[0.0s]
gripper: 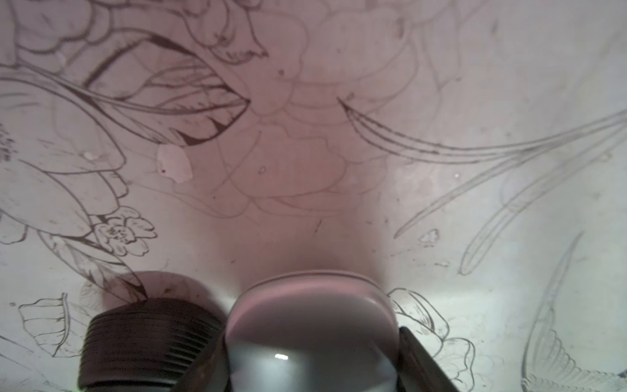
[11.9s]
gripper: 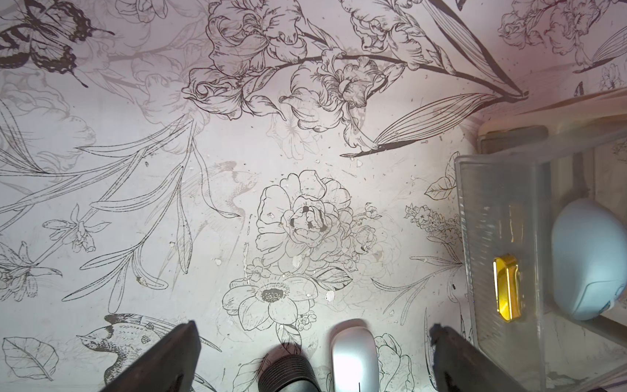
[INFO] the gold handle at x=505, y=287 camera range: 18.3 cm
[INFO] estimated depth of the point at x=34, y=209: 20.2 cm
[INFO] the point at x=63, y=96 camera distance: 20.0 cm
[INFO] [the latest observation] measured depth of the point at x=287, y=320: 27.1 cm
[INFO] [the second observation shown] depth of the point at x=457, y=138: 30.4 cm
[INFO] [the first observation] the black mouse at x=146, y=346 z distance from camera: 9.3 cm
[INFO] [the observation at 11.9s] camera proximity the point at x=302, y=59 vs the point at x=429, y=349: the point at x=302, y=59
